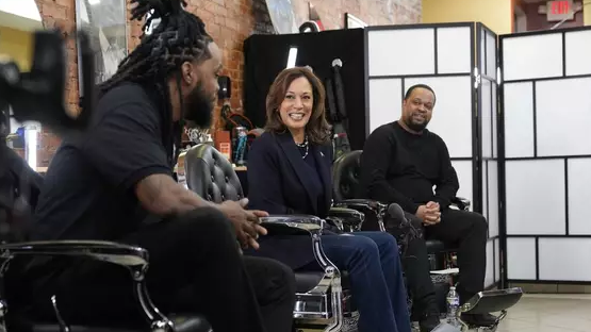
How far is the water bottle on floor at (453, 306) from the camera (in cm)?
395.7
